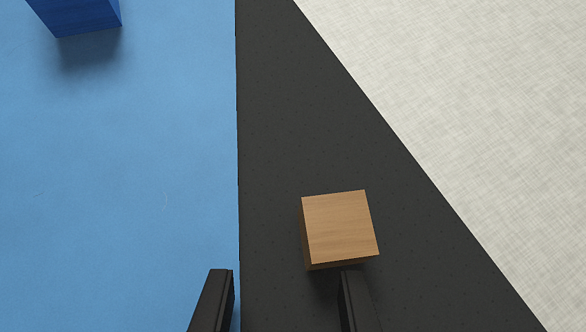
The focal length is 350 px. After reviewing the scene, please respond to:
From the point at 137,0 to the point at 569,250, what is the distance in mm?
977

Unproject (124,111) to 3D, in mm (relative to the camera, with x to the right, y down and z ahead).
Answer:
(-93, -30, 190)

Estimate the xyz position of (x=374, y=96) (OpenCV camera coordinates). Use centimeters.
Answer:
(21.9, -18.5, 92.6)

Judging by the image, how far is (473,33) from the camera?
1027 mm

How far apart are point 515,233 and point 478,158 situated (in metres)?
0.195

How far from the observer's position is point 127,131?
0.186 m

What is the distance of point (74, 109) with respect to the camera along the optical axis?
0.189m

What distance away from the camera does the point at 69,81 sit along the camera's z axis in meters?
0.195

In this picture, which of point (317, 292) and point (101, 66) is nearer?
point (317, 292)

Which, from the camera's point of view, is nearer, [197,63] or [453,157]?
[197,63]

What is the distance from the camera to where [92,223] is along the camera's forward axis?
0.546ft

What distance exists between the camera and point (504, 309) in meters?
0.164

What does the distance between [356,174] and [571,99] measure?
1076mm

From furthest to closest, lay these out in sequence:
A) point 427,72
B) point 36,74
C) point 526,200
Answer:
point 427,72 → point 526,200 → point 36,74

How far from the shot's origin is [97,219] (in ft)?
0.549

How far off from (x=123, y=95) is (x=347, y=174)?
0.132m

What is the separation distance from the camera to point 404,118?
90.5cm
